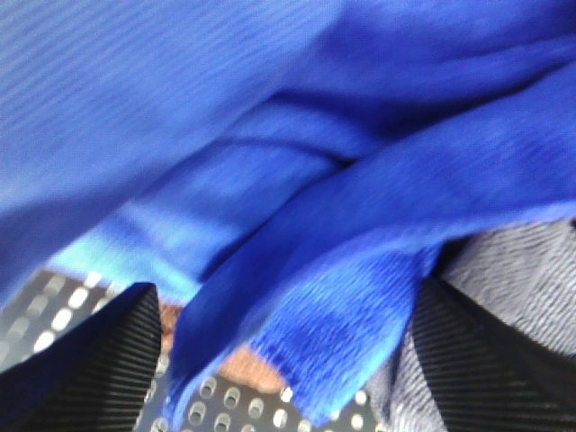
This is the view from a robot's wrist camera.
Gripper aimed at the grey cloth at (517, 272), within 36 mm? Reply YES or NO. NO
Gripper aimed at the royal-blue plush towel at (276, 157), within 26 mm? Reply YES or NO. NO
